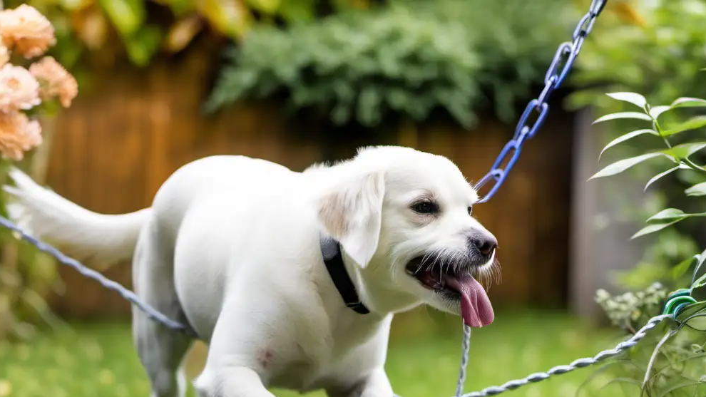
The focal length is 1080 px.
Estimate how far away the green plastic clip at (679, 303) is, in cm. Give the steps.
Endpoints: (662, 313), (691, 290)
Actual span ≈ 10.3 cm
Apparent span = sqrt((691 - 662)^2 + (313 - 290)^2) = 37 px
Distance = focal length * actual span / apparent span = 1080 * 10.3 / 37 = 300.6 cm
